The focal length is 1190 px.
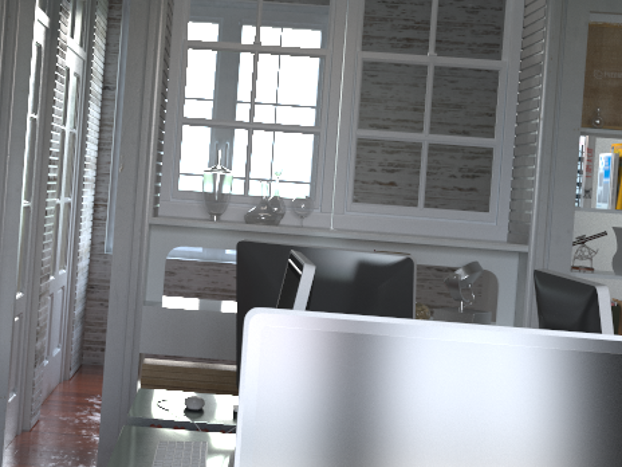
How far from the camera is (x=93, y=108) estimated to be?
782 centimetres

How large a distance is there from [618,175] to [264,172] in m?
1.42

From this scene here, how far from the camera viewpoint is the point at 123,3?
841 cm

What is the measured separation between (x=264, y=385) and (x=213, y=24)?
3.74m

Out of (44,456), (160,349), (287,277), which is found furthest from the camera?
(44,456)

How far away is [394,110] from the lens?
16.6 feet

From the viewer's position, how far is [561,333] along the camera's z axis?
1468 millimetres

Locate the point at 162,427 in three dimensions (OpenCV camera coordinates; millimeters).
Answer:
(-390, 509, 3124)

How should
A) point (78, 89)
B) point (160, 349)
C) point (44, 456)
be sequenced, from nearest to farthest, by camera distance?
point (160, 349) < point (44, 456) < point (78, 89)

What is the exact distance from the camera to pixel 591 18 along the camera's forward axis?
6585 mm

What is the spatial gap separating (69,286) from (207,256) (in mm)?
1282

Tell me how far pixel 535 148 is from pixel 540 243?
0.37m

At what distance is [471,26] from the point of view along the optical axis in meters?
5.07

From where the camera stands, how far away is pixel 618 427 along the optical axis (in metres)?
1.46

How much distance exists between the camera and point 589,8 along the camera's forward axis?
187 inches

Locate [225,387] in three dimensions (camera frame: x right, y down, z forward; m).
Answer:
(-0.33, 0.60, 4.66)

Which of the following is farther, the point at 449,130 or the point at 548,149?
the point at 449,130

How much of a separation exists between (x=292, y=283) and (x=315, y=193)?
8.33ft

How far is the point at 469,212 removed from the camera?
5086 millimetres

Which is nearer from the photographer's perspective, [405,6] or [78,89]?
[405,6]

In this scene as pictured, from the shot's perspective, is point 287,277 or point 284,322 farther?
point 287,277

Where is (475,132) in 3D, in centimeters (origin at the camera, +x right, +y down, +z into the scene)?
(68, -43, 509)

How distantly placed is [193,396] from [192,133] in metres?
1.91
